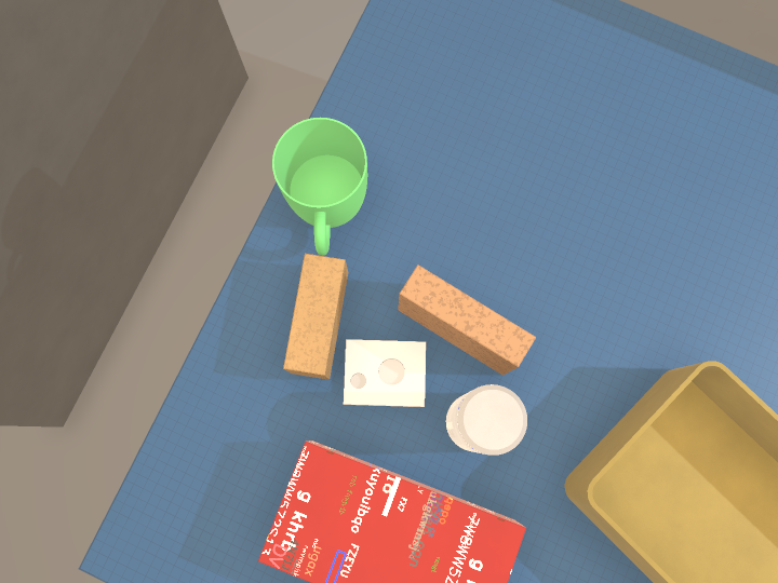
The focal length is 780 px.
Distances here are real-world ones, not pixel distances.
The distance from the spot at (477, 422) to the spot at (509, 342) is 9 cm.
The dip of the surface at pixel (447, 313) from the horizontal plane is 1 degree.
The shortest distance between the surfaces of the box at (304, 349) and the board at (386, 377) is 1 cm.
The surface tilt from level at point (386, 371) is 2 degrees.
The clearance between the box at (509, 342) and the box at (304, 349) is 5 cm.
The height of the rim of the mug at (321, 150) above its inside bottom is 8 cm.
